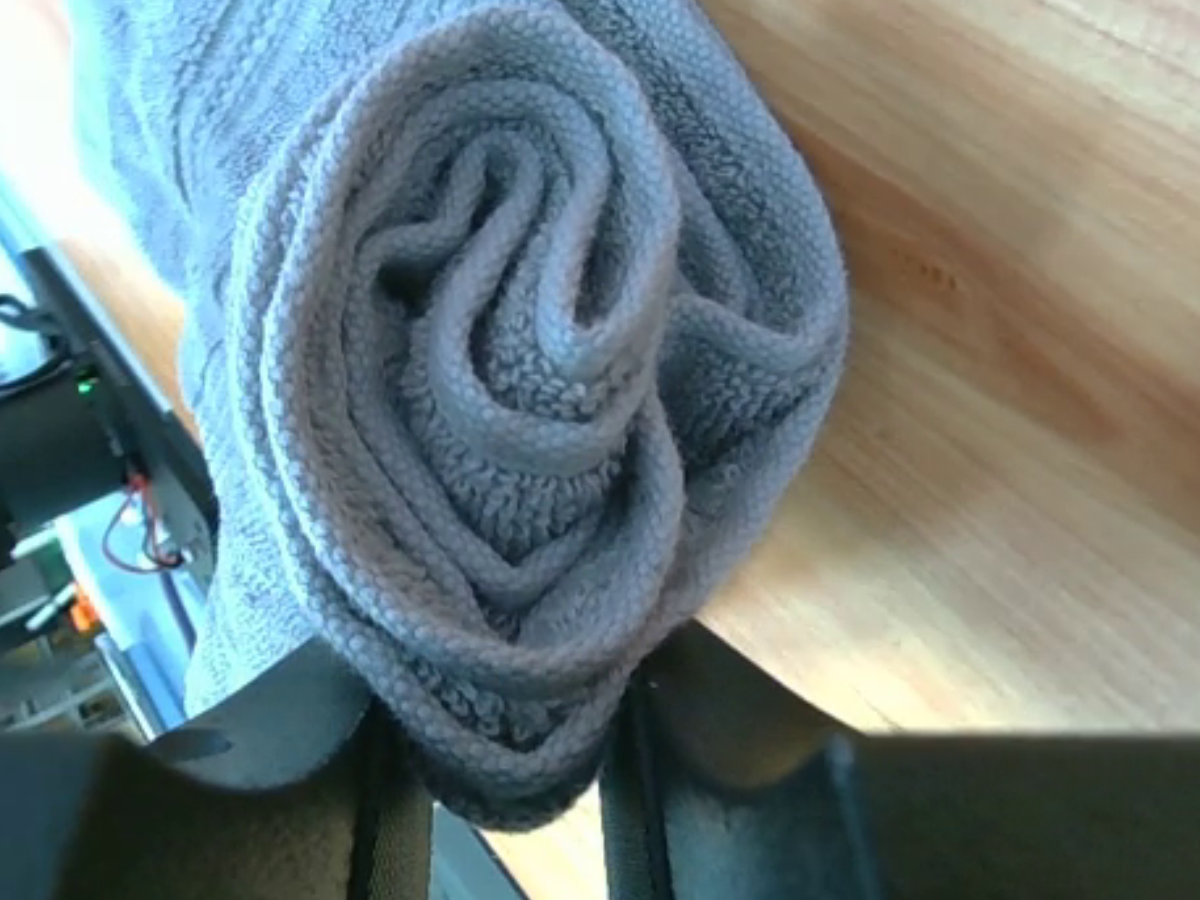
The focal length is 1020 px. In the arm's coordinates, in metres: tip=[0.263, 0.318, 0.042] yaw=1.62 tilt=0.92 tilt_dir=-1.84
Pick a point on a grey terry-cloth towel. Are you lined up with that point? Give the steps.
Grey terry-cloth towel: at (492, 234)
Going straight down, the gripper lands at: (672, 469)
Error right in the picture ≈ 0.010 m (as if seen from straight overhead; perspective puts the point's pixel left of the landing spot)
Error up in the picture ≈ 0.058 m
Picture right, in the arm's axes = (cos(yaw), sin(yaw)) = (cos(1.62), sin(1.62)) = (-0.049, 0.999)
Picture up, in the arm's axes = (-sin(yaw), cos(yaw)) = (-0.999, -0.049)
Move = error right * picture right + error up * picture up = 0.010 * (-0.049, 0.999) + 0.058 * (-0.999, -0.049) = (-0.058, 0.007) m
Target = tip + move = (0.263, 0.318) + (-0.058, 0.007) = (0.205, 0.325) m
Distance to move = sqrt((-0.058)^2 + 0.007^2) = 0.058 m
Lined up (within 0.02 m)? 0.058 >= 0.02, so no
